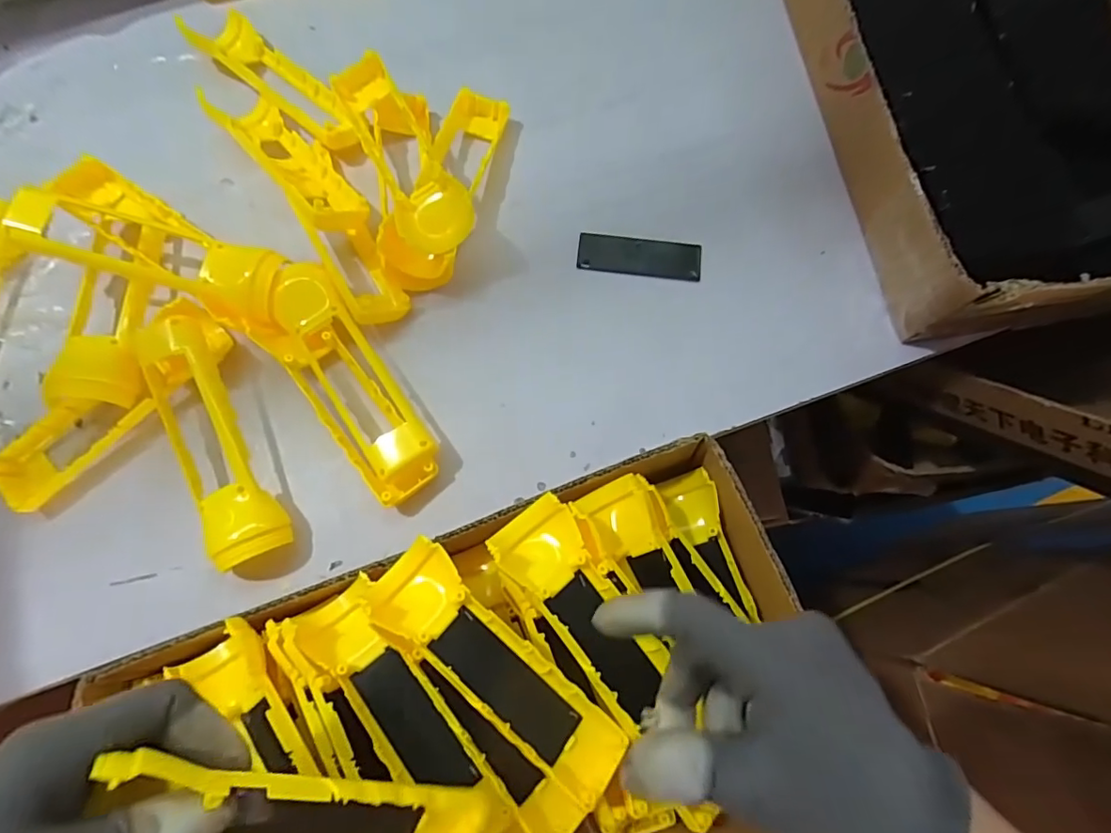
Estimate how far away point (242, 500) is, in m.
0.330
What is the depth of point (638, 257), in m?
0.404
